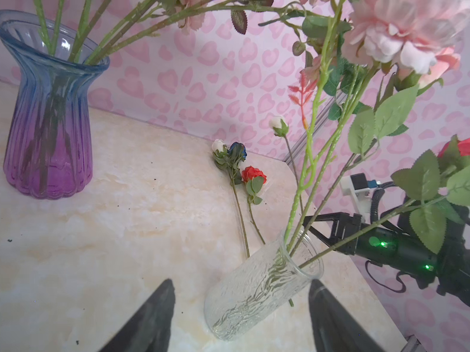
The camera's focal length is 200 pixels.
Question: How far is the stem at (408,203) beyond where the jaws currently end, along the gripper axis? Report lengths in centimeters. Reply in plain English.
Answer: Around 12.5cm forward.

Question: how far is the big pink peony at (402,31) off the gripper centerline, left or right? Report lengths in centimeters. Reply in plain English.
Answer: For the big pink peony at (402,31): 11.0cm to the right.

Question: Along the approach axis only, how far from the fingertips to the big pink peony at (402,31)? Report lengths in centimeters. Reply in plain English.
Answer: Something like 9.6cm.

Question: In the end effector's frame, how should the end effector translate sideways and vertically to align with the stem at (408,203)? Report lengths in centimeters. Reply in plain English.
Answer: Aligning the claw with the stem at (408,203) in the tool frame takes 19.4cm to the right and 3.9cm down.

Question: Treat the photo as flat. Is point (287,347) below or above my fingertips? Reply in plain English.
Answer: Point (287,347) appears below the fingertips in the photo.

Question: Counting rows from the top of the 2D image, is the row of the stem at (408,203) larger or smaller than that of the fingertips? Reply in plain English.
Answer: The row number is smaller for the stem at (408,203).

